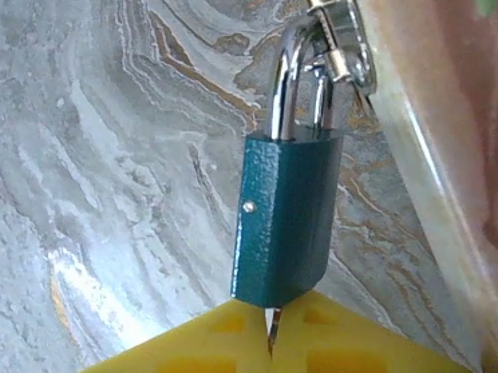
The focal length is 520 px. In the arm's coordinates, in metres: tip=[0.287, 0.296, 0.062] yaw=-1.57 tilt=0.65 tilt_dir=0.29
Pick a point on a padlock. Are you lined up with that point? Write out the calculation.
Padlock: pixel (291, 170)
Where the gripper would land if it went straight down: (306, 289)
Gap right in the picture ≈ 0.008 m (measured in the arm's xy plane; from this camera angle, the point appears left of the landing spot)
Gap up in the picture ≈ 0.026 m
Picture right, in the arm's axes = (cos(yaw), sin(yaw)) = (cos(-1.57), sin(-1.57)) = (0.001, -1.000)
Picture up, in the arm's axes = (-sin(yaw), cos(yaw)) = (1.000, 0.001)
Move = gap right · picture right + gap up · picture up = 0.008 · (0.001, -1.000) + 0.026 · (1.000, 0.001) = (0.026, -0.008) m
Target = tip + move = (0.287, 0.296) + (0.026, -0.008) = (0.313, 0.288) m
Distance to move = √(0.026² + (-0.008)²) = 0.027 m
Lined up (within 0.02 m)? 0.027 ≥ 0.02, so no
